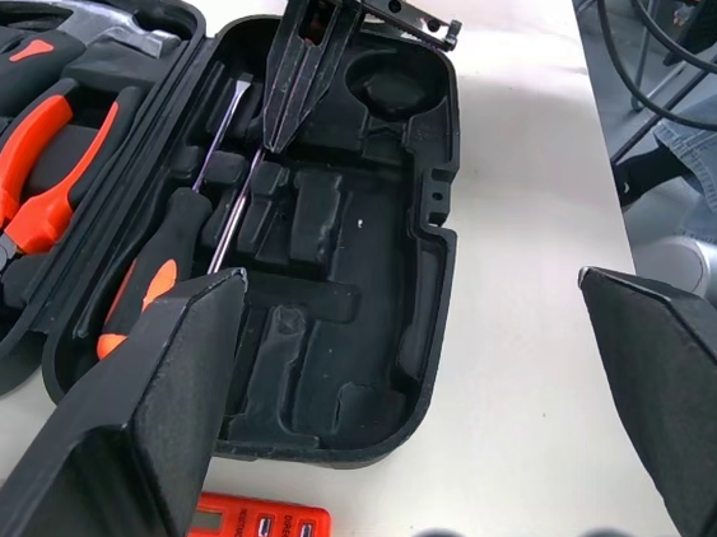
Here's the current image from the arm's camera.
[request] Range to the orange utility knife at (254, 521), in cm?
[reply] Approx. 17.0 cm.
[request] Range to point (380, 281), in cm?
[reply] Approx. 23.0 cm.
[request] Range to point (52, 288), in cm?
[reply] Approx. 19.3 cm.
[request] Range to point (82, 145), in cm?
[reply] Approx. 24.3 cm.
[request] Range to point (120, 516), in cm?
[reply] Approx. 6.3 cm.
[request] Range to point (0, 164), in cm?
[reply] Approx. 22.4 cm.
